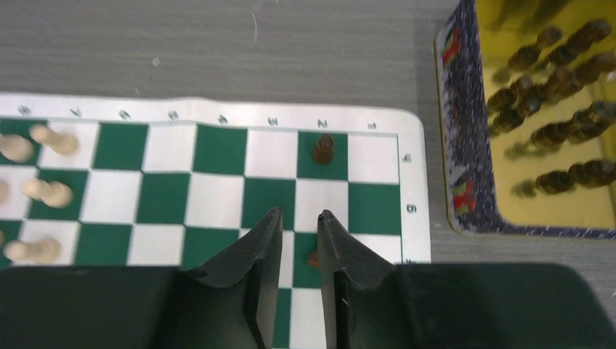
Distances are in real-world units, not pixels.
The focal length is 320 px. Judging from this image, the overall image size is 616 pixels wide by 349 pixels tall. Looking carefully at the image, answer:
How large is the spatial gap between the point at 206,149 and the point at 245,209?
0.053 meters

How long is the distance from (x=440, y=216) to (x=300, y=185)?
0.336ft

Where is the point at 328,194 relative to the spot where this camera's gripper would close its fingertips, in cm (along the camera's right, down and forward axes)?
(2.0, -0.7, 7.5)

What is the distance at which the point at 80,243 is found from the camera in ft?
0.692

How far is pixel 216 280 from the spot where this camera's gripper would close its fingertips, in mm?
83

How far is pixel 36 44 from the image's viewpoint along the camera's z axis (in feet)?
0.806

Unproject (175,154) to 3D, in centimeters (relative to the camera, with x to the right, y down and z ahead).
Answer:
(-9.4, -1.8, 22.8)

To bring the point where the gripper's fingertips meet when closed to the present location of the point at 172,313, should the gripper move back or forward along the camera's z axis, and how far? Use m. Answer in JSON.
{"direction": "back", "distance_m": 0.115}

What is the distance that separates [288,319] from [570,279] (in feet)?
0.629

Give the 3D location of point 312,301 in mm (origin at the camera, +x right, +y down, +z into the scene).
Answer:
(5, 81, 207)

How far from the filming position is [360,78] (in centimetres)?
24.8

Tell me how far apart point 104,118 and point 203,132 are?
75 mm

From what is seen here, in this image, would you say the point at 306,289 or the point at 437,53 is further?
the point at 437,53

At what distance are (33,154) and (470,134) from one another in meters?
0.302

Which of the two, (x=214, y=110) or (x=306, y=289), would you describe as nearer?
(x=306, y=289)

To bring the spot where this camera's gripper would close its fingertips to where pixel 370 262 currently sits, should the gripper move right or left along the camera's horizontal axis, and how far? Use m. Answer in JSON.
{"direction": "right", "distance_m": 0.020}

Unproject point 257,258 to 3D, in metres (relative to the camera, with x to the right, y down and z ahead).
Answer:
(-0.013, 0.022, 0.085)

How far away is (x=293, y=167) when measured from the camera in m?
0.228

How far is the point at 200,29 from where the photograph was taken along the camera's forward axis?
9.99 inches

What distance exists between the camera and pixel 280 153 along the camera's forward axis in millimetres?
230

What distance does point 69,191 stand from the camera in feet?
0.711

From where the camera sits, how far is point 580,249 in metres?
0.220

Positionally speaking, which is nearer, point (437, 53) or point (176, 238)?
point (176, 238)

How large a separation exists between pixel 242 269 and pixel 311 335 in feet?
0.490

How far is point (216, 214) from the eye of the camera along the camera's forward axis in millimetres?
218
